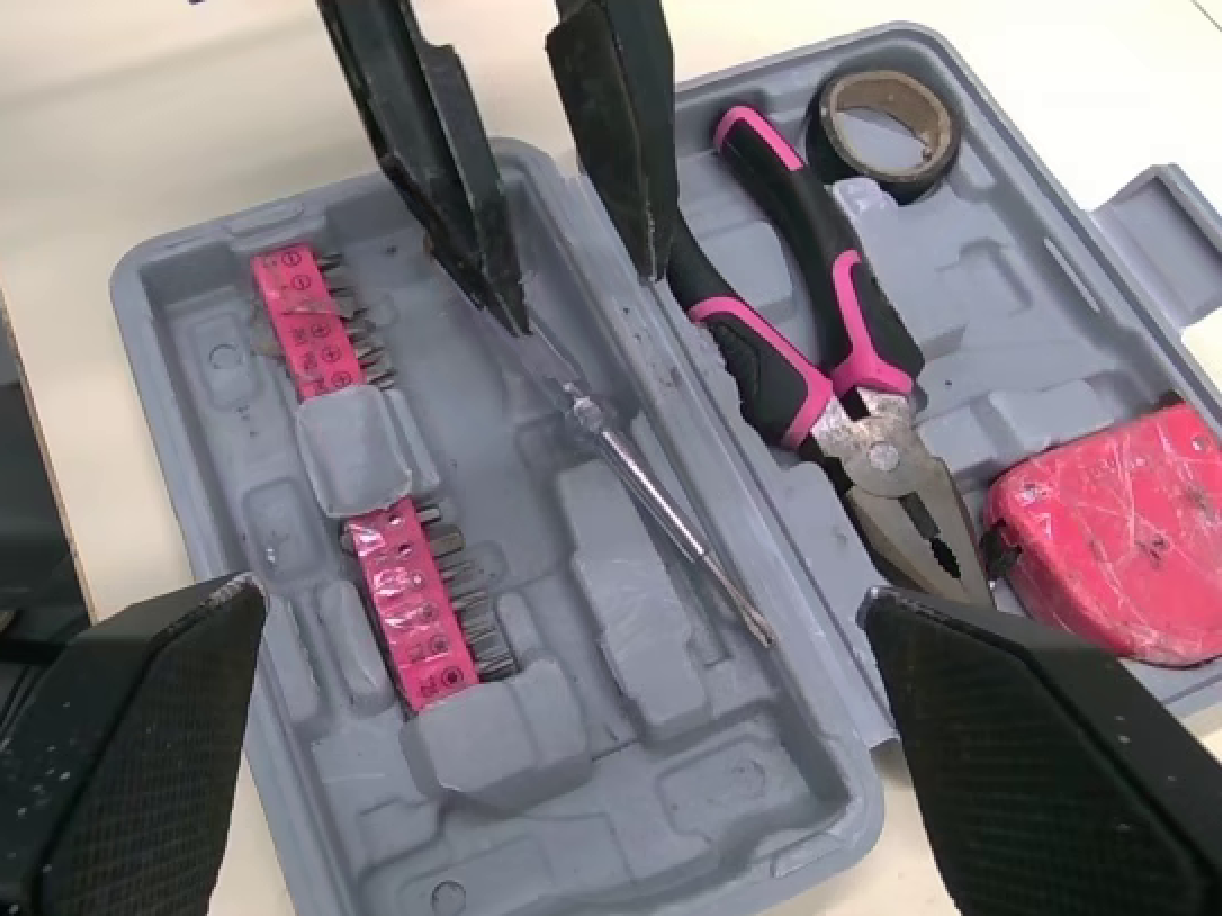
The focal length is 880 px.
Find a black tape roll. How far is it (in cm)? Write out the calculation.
Location: (894, 95)
Opposite edges: (812, 113), (955, 153)
Size in pixels = sqrt((955 - 812)^2 + (153 - 113)^2) = 148 px
Real size ≈ 4.2 cm
Depth = focal length * real size / size in pixels = 880 * 4.2 / 148 = 25.0 cm
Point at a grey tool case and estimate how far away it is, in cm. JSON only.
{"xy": [493, 854], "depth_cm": 18.5}
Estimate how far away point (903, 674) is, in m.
0.094
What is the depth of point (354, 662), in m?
0.189
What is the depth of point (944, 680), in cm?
8.5
